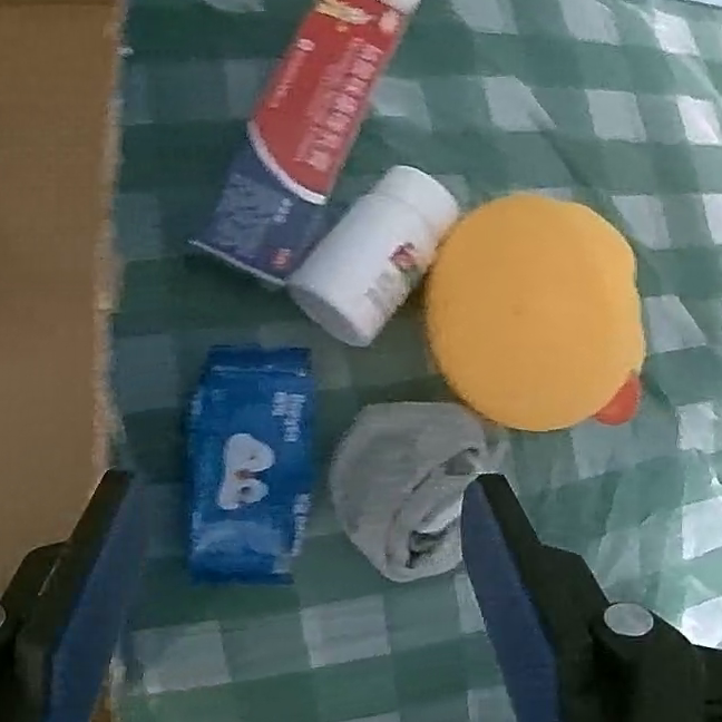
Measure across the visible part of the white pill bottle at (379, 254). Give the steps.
Actual size ≈ 4.0 cm
Edges: (338, 220), (417, 285)
Size in the image = sqrt((417 - 338)^2 + (285 - 220)^2) = 102 px
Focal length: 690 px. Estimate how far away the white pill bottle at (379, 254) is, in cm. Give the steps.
Depth = focal length * actual size / size in the image = 690 * 4.0 / 102 = 27.1 cm
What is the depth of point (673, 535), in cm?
28.7
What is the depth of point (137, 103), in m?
0.281
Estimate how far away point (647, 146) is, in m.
0.301
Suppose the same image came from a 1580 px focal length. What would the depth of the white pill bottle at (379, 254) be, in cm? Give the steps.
Depth = focal length * actual size / size in the image = 1580 * 4.0 / 102 = 62.0 cm
